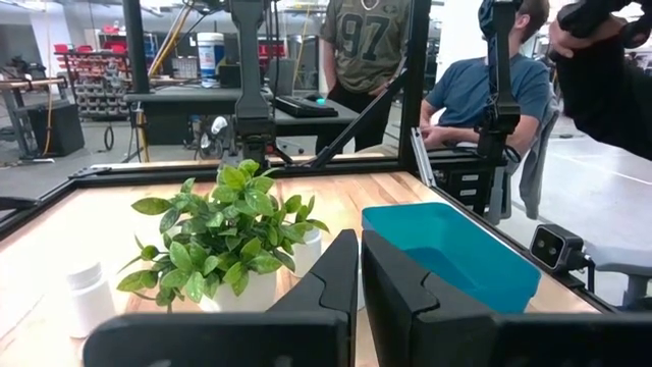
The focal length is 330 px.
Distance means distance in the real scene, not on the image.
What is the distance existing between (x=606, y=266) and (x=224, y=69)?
1257mm

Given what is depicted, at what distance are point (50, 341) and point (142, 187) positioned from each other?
0.414 meters

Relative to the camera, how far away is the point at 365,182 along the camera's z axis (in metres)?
0.749

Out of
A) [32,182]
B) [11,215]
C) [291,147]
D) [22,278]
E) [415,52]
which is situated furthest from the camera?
[32,182]

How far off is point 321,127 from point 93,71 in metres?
3.947

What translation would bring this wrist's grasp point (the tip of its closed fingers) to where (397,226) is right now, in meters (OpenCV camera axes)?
(0.087, 0.038, 0.358)

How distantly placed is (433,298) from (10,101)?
4236 millimetres

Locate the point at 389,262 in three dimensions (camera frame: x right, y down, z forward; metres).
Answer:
(0.015, 0.018, 0.079)

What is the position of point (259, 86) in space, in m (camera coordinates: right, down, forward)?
(-0.138, -0.199, 0.652)

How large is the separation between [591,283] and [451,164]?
0.468 meters

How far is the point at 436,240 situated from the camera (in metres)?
0.478

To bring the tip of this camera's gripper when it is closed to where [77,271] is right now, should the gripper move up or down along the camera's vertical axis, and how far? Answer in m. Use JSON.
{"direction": "down", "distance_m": 0.058}

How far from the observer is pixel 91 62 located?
3.726 m

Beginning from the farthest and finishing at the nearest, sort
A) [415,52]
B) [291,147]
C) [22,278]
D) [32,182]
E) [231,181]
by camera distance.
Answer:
[32,182] → [291,147] → [415,52] → [22,278] → [231,181]

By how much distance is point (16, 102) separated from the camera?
3.047 metres

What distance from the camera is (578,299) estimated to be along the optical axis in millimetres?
397

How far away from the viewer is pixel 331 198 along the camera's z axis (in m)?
0.669

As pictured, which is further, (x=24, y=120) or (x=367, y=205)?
(x=24, y=120)

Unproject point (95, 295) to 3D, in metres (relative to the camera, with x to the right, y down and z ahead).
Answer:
(-0.220, 0.102, 0.307)

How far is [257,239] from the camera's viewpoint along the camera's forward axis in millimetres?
267

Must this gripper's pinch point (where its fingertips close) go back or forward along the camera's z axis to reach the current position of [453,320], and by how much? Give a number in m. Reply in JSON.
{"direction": "back", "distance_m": 0.066}

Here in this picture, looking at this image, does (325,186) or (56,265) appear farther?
(325,186)

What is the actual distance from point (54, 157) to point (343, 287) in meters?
4.128

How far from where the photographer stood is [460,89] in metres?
1.200

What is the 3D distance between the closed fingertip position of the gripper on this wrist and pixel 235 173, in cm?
17.0

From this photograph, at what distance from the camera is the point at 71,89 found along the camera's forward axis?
3.709 meters
